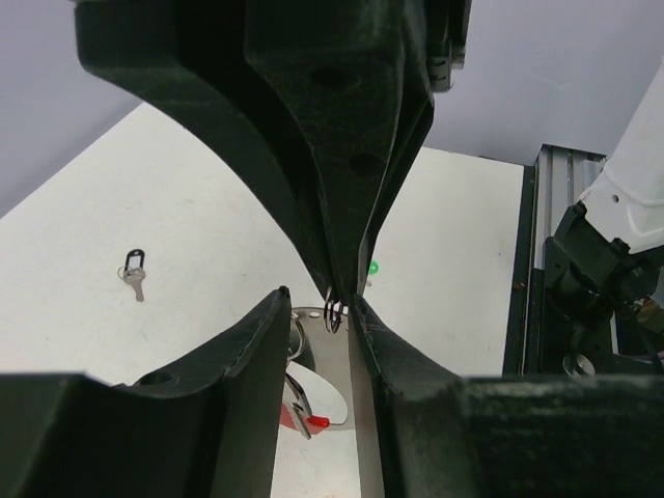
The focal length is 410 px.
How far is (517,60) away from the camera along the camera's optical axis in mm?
572

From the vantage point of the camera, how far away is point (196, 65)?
0.07 m

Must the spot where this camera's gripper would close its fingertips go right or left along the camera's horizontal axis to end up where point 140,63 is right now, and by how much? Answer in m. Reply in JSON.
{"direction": "left", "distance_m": 0.026}

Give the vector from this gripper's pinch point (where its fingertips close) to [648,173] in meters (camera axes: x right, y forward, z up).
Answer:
(0.236, 0.142, 0.075)

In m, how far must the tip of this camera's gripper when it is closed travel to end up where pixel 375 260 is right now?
0.37

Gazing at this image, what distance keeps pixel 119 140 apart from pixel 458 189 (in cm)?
57.3

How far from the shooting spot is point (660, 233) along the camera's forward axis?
0.31 metres

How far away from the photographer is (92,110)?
2.312 ft

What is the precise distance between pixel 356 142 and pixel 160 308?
454mm

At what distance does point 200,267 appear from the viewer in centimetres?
51.7

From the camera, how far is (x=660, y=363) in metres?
0.41

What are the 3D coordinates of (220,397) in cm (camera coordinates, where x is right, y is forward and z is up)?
(-1.7, 6.3, -2.2)

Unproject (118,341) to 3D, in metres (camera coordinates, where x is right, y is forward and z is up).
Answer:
(-0.236, 0.452, -0.098)

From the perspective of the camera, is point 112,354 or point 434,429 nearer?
point 434,429

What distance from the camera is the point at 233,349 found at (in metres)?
0.09

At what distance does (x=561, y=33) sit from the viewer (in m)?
0.53

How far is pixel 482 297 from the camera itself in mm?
475

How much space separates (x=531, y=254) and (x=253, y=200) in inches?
15.09

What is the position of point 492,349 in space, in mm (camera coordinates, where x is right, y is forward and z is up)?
(173, 433, -102)

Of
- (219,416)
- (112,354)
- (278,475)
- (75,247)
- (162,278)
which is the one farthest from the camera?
(75,247)

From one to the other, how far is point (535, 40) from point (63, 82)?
27.89 inches

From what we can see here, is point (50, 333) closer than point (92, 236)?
Yes

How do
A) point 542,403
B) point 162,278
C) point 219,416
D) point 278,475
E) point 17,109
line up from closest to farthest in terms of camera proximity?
point 542,403, point 219,416, point 278,475, point 162,278, point 17,109

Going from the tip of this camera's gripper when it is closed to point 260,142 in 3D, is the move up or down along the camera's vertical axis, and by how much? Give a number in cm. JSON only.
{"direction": "up", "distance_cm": 4.2}

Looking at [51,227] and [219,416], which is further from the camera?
[51,227]

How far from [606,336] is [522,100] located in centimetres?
36.6
